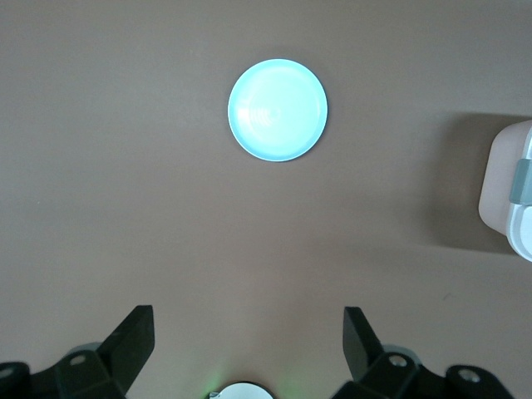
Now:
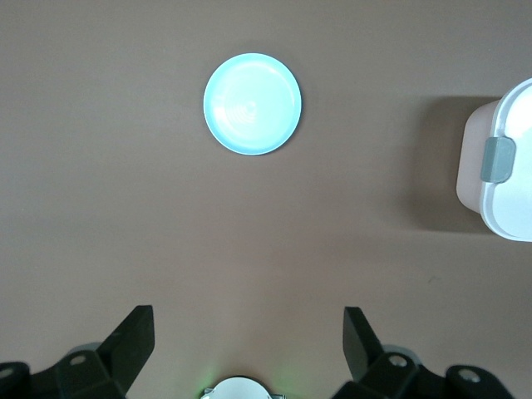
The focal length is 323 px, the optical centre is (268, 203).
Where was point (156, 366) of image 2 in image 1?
[163, 367]
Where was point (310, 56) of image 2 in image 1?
[338, 64]
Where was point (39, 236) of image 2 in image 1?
[54, 229]
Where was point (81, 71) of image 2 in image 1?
[106, 68]
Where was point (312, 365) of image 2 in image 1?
[320, 375]
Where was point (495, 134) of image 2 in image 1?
[528, 156]
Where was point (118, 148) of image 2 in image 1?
[139, 146]
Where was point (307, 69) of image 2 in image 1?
[335, 78]
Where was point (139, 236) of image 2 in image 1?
[154, 235]
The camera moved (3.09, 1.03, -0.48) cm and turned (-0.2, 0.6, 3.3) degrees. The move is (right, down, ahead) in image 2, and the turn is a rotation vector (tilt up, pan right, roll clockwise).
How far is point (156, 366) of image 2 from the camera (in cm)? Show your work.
In image 1: (163, 367)
Lens distortion: small
Without the rotation = (163, 367) rotated by (0.2, -0.6, -3.3) degrees = (169, 372)
Shift in x = 169 − 156 = 13 px
Pixels from centre = 169 − 268 = -99 px
Depth = (focal length × move right − pixels from centre × move ahead) ÷ shift = (323 × 3.09 − (-99) × (-0.48)) ÷ 13 = (998.07 − 47.52) ÷ 13 = 950.55 ÷ 13 = 73.1 cm
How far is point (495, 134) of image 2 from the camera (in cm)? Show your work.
In image 1: (528, 156)
Lens distortion: small
Without the rotation = (528, 156) rotated by (0.2, -0.6, -3.3) degrees = (519, 141)
Shift in x = 519 − 495 = 24 px
Pixels from centre = 519 − 268 = 251 px
Depth = (focal length × move right − pixels from centre × move ahead) ÷ shift = (323 × 3.09 − 251 × (-0.48)) ÷ 24 = (998.07 − (-120.48)) ÷ 24 = 1118.55 ÷ 24 = 46.6 cm
